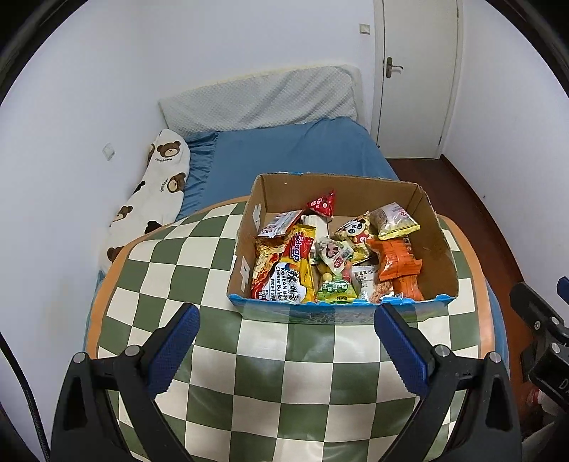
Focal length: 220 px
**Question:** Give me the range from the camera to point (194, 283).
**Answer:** 37.9 centimeters

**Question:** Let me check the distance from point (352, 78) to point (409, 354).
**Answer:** 171.8 centimeters

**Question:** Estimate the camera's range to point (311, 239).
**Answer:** 38.7 centimeters

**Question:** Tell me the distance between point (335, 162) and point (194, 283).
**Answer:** 98.4 centimeters

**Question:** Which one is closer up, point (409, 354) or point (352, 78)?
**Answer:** point (409, 354)

